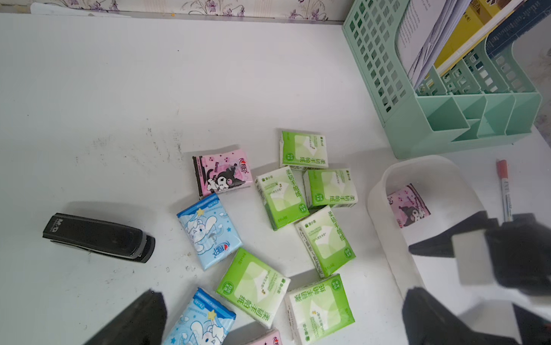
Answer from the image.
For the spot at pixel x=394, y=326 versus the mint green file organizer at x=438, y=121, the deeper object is the mint green file organizer at x=438, y=121.
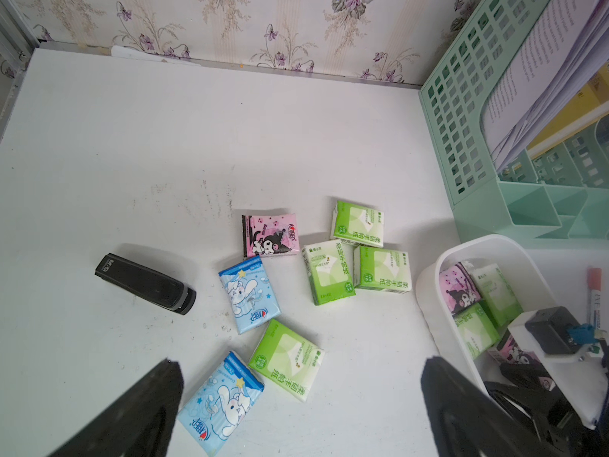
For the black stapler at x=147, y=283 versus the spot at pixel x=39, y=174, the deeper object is the spot at pixel x=39, y=174.
